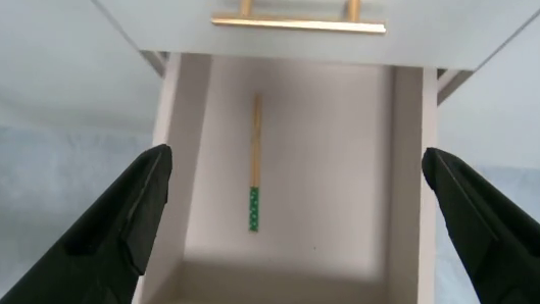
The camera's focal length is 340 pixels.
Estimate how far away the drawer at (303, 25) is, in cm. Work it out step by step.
True size ≈ 38.7 cm
Edge pixels: (119, 25), (522, 25)
Size in the image = 522 − 119 = 403 px
Depth = focal length × true size / size in the image = 340 × 38.7 / 403 = 32.7 cm
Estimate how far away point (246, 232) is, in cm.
53.5
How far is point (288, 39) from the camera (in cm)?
34.8
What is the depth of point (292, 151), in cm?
56.0
